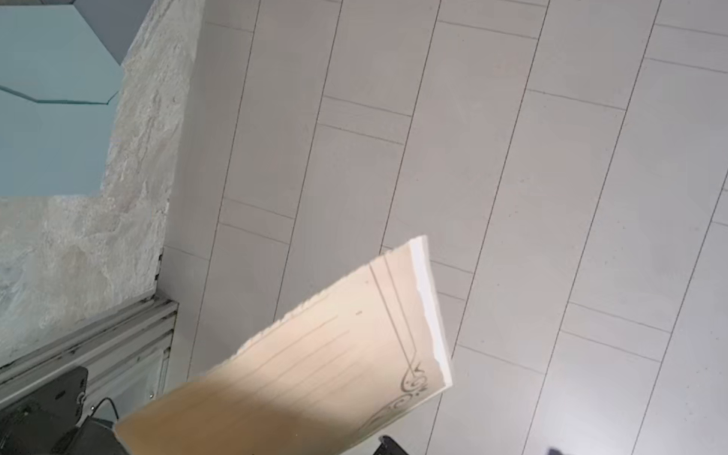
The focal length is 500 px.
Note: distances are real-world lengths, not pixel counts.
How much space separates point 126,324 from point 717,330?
740mm

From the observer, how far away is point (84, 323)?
574mm

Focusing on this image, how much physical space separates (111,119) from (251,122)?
240 millimetres

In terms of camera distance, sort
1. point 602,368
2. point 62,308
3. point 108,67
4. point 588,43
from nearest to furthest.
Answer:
point 108,67 < point 62,308 < point 588,43 < point 602,368

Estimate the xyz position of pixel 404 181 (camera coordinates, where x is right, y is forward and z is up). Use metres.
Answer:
(0.051, 0.706, 0.061)

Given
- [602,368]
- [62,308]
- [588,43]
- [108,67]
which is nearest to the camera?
[108,67]

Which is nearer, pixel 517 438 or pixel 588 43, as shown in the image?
pixel 588 43

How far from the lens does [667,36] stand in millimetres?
629

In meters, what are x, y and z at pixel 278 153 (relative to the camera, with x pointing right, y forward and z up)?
(-0.130, 0.727, 0.102)

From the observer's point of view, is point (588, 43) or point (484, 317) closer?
point (588, 43)

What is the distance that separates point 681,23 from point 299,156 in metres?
0.494

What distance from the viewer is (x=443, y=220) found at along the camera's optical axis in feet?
2.323

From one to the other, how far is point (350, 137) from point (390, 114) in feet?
0.210

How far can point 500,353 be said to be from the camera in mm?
727

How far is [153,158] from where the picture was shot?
617 millimetres

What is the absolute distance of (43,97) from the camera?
1.353ft

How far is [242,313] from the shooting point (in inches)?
30.72

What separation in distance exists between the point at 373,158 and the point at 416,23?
17.9 cm

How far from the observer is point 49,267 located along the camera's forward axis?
48.8 centimetres

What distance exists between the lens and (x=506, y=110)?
0.670m

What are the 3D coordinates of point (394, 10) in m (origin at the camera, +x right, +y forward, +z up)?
(0.037, 0.668, 0.275)

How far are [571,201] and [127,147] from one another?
0.555 meters

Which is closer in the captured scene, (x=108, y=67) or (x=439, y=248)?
(x=108, y=67)
